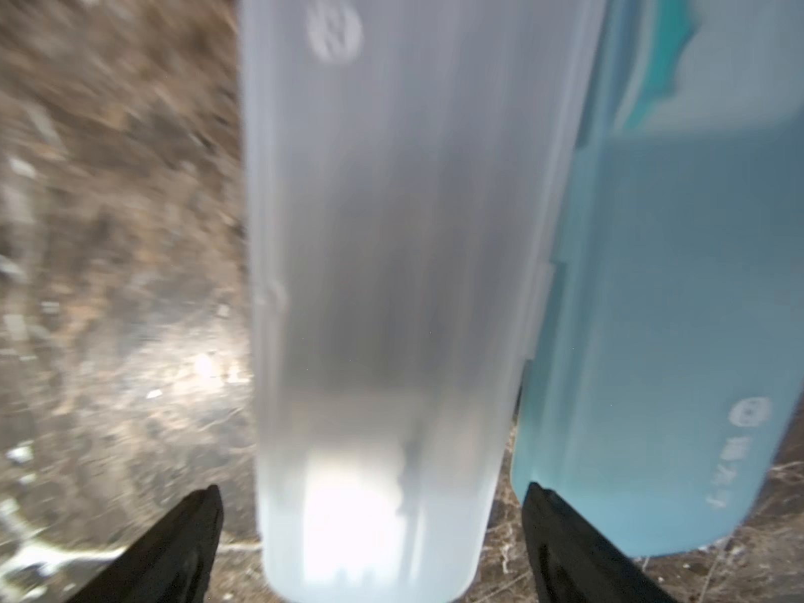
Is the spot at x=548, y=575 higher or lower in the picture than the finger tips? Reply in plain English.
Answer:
The spot at x=548, y=575 is lower in the picture.
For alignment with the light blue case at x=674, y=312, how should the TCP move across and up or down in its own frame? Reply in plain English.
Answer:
Along its own axes, the gripper should go toward the light blue case at x=674, y=312 by 8.5 centimetres to the right and 4.5 centimetres up.
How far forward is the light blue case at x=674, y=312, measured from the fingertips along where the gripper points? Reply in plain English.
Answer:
The along-axis distance from the fingertips to the light blue case at x=674, y=312 works out to 2.3 centimetres.
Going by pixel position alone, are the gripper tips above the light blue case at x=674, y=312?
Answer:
No.
